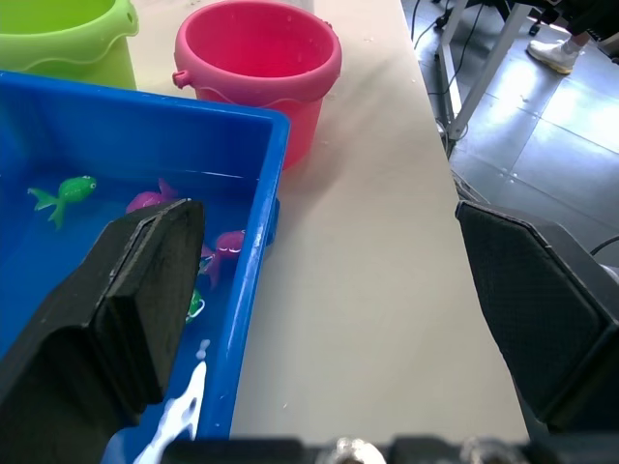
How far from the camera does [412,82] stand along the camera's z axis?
0.437 metres

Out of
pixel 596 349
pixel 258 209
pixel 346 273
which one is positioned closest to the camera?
pixel 596 349

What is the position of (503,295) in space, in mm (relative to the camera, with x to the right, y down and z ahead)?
(40, 14, 79)

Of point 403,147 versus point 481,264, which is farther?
point 403,147

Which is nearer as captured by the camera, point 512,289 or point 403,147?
point 512,289

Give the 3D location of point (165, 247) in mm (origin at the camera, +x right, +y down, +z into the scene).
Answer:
(-26, 3, 70)

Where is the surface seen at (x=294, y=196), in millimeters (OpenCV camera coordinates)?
(-12, -27, 309)

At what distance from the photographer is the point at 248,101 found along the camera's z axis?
243 millimetres

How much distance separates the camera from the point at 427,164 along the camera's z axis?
354 millimetres

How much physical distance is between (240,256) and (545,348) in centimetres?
13.3

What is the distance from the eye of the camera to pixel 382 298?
26.6cm

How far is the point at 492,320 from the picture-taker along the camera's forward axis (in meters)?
0.084

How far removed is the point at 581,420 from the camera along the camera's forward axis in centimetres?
6.1

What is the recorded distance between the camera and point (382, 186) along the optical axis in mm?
331

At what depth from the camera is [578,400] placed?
6.1 cm

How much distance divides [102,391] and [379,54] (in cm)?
48.6

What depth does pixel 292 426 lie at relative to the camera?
20.6cm

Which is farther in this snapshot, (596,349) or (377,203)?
(377,203)

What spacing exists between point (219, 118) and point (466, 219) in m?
0.181

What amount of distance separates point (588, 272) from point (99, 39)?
290 mm

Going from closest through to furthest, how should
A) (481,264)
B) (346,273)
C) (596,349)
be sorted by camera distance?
(596,349), (481,264), (346,273)

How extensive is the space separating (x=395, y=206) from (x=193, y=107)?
0.175 m
